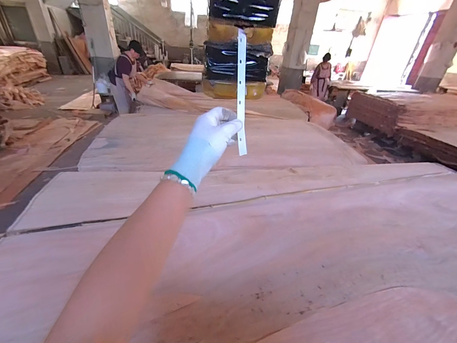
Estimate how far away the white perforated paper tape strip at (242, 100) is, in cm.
36.6
